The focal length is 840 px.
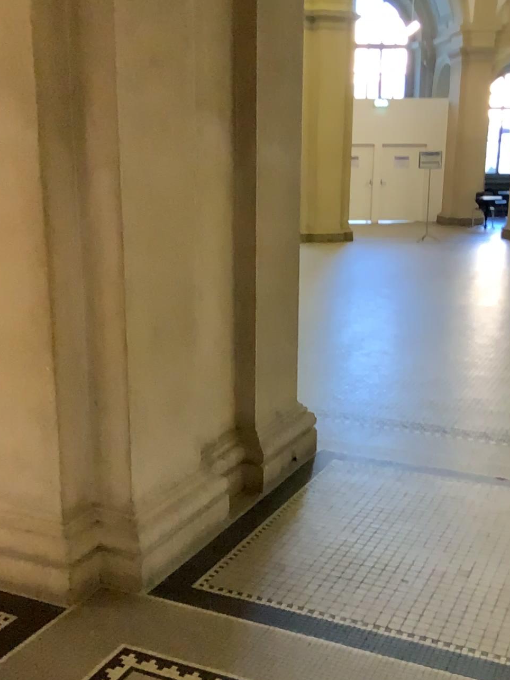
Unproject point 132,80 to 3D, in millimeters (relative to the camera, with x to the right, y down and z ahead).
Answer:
(-418, -889, 2926)

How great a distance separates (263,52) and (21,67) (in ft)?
4.63

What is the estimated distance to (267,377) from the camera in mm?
4155

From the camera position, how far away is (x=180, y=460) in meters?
3.45

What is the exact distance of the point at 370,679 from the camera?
8.39ft

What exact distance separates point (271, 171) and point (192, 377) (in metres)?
1.09

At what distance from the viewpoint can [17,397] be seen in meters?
3.06

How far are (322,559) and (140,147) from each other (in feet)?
5.74

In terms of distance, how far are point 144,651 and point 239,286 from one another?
183cm

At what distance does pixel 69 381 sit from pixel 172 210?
77 centimetres

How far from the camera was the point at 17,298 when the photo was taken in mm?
2972

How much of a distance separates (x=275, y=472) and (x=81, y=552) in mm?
1261

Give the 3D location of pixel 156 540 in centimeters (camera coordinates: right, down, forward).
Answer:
(-38, 78, 323)

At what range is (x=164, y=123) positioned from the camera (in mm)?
3147

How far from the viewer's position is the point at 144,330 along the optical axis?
310 cm

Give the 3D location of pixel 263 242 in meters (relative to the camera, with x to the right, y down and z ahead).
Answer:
(0.04, -0.46, 4.02)

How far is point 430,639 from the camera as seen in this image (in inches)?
109

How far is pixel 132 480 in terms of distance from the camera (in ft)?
10.3
